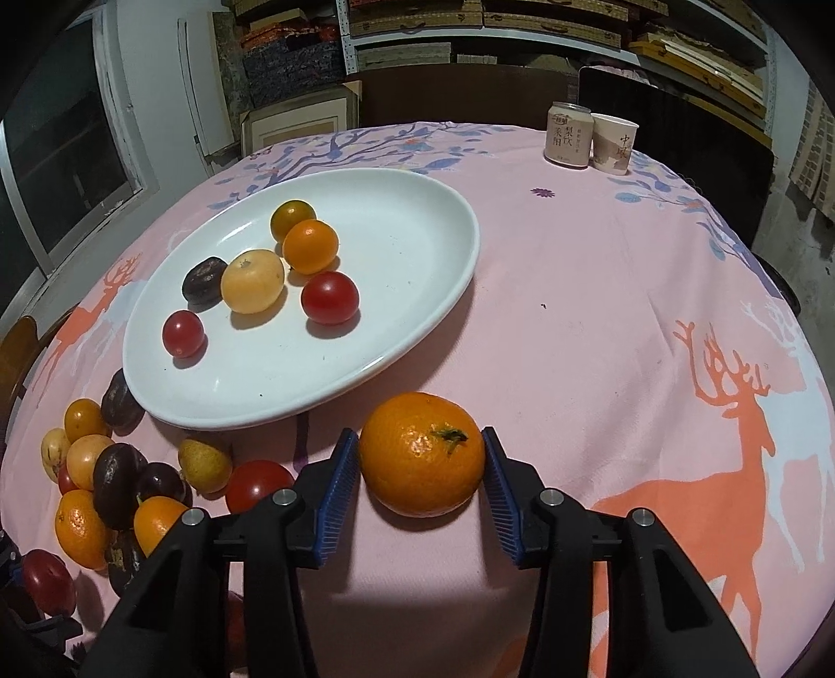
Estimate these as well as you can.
- Give me the width of the orange near (421, 448), please.
- 4.2 cm.
- I want to know how far the white plate near (407, 231) is from the camera.
- 22.5 cm.
- Length of the straight line joining the orange near (421, 448) and the white plate near (407, 231)?
- 17.6 cm.
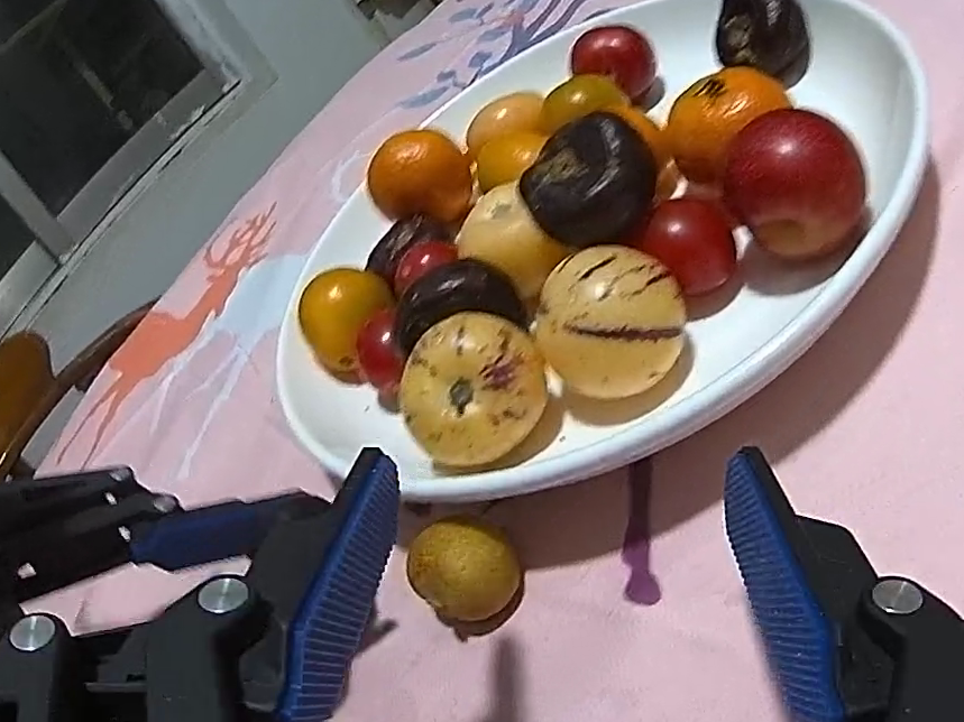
- Give me the width of the round tan fruit near (476, 380), please.
- 4.2 cm.
- I want to know how far the plate near (869, 81) is from the camera.
- 21.3 cm.
- Length of the straight line joining the round tan fruit near (476, 380) and the small yellow fruit near (462, 567)?
- 4.8 cm.
